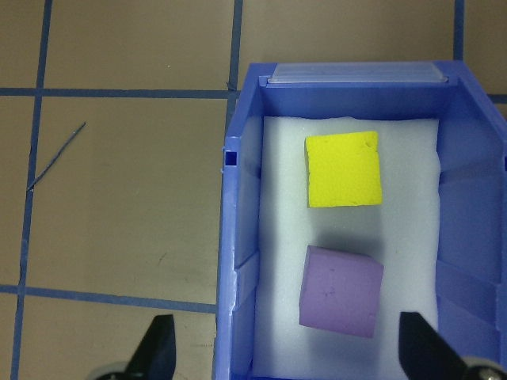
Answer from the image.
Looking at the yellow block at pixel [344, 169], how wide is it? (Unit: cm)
About 5.7 centimeters
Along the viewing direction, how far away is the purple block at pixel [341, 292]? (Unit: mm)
About 291 millimeters
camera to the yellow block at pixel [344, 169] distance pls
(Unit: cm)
About 29.4 centimeters
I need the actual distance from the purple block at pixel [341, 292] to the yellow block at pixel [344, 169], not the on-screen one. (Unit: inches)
About 3.9 inches
